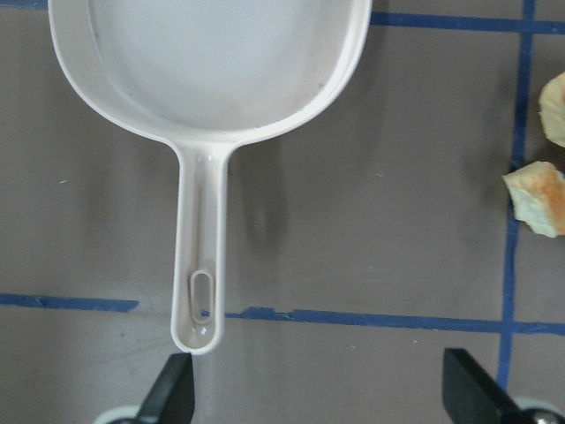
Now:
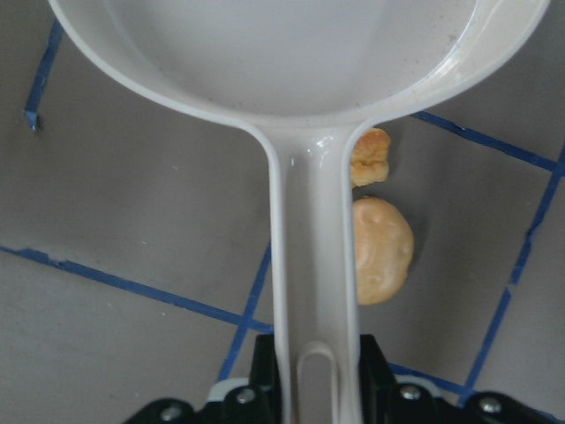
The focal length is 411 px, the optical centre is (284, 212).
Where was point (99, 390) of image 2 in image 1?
out of view
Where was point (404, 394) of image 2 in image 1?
on the gripper
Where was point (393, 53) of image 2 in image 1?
out of view
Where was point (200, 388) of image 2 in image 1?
out of view
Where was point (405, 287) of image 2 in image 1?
out of view
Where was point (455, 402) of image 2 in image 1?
out of view
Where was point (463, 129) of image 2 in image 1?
out of view
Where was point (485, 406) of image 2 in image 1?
on the gripper
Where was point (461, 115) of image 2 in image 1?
out of view
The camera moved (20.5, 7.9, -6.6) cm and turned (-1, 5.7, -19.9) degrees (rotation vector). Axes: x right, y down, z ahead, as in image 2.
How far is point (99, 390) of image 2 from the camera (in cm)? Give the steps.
Same point in image 1: out of view, so can't triangulate
Estimated depth ≈ 40.3 cm
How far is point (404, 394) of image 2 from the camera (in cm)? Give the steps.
Same point in image 1: it moves with the camera, so can't triangulate
Estimated depth ≈ 11.1 cm
